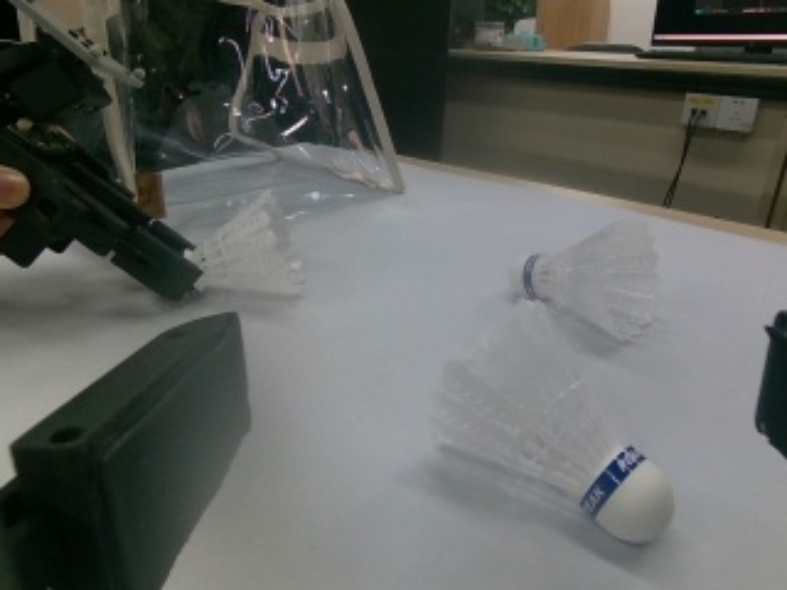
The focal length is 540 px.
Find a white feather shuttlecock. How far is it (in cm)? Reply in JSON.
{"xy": [247, 259], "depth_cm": 29.9}
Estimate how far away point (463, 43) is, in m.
1.673
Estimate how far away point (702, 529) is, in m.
0.172
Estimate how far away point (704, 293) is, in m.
0.326
